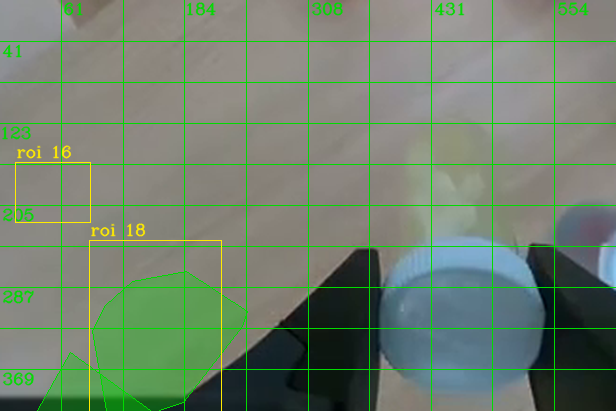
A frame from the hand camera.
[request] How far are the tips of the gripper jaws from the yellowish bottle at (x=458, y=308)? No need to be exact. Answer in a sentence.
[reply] I'd put it at 2 centimetres.
